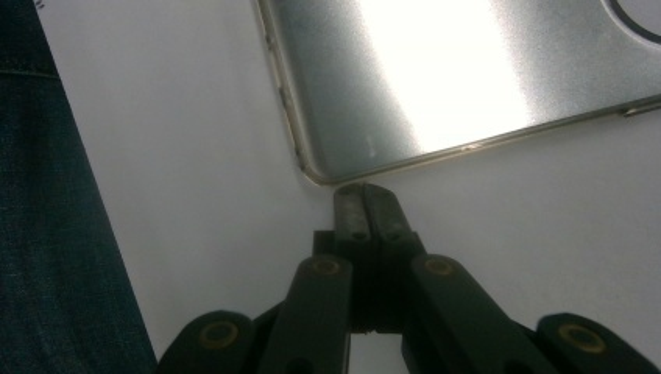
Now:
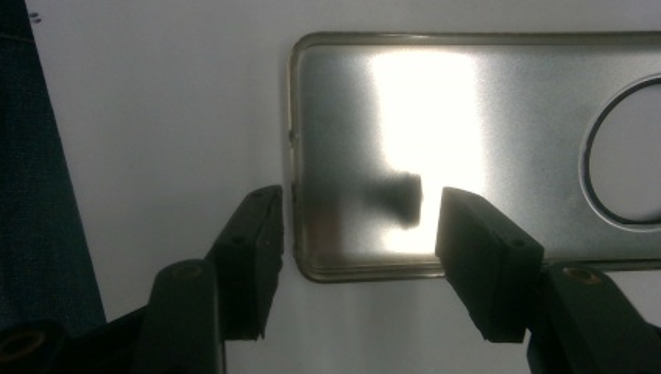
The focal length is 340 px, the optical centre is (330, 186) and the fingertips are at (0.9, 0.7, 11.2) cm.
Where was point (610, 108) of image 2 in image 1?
out of view
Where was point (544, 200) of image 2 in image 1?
[570, 43]
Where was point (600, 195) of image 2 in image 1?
[641, 21]
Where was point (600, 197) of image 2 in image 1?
[642, 23]
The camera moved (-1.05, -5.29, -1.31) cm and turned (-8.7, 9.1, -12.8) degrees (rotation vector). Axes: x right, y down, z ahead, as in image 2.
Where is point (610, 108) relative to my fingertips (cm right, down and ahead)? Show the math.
Match in image 1: out of view, so can't triangulate
Depth ≈ 12.4 cm
Right of the camera = (x − centre x) × depth / focal length = (610 − 330) × 12.4 / 340 = 10.2 cm
Down from the camera = (y − centre y) × depth / focal length = (108 − 186) × 12.4 / 340 = -2.8 cm
Offset = (right, down, depth) − fingertips = (10.2, -2.8, 12.4) − (0.9, 0.7, 11.2) = (9.3, -3.5, 1.2) cm
Between the fingers? no
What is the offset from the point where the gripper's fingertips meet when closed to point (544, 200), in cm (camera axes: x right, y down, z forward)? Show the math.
Match in image 1: (570, 43)
Lens distortion: small
Without the rotation = (570, 43) rotated by (8.7, -9.1, 12.8) degrees = (538, 47)
Shift in y = 47 − 200 = -153 px
Pixels from centre = 47 − 186 = -139 px
Depth = (focal length × move down − pixels from centre × move ahead) / shift = (340 × (-5.29) − (-139) × (-1.31)) / (-153) = (-1798.6 − 182.09) / (-153) = -1980.69 / (-153) = 12.9 cm
Right of the camera = (x − centre x) × depth / focal length = (544 − 330) × 12.9 / 340 = 8.1 cm
Down from the camera = (y − centre y) × depth / focal length = (200 − 186) × 12.9 / 340 = 0.5 cm
Offset = (right, down, depth) − fingertips = (8.1, 0.5, 12.9) − (0.9, 0.7, 11.2) = (7.2, -0.2, 1.7) cm
Between the fingers? no
